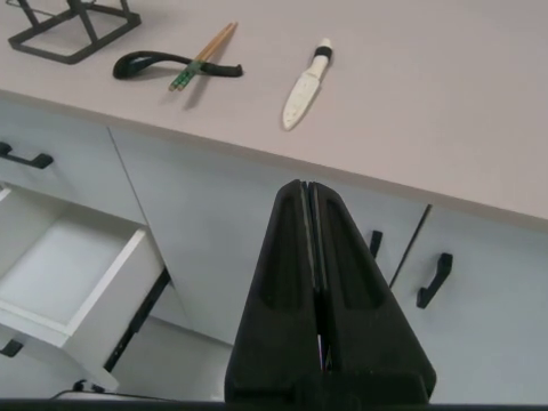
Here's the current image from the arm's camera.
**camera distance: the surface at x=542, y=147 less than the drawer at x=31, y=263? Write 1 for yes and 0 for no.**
1

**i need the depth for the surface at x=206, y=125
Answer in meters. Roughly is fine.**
about 0.43 meters

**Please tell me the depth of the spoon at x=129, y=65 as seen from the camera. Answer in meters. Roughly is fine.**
about 0.47 meters

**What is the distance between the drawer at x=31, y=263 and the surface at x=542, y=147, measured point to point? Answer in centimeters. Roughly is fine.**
about 92 centimeters

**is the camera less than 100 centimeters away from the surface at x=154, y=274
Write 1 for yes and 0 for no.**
1

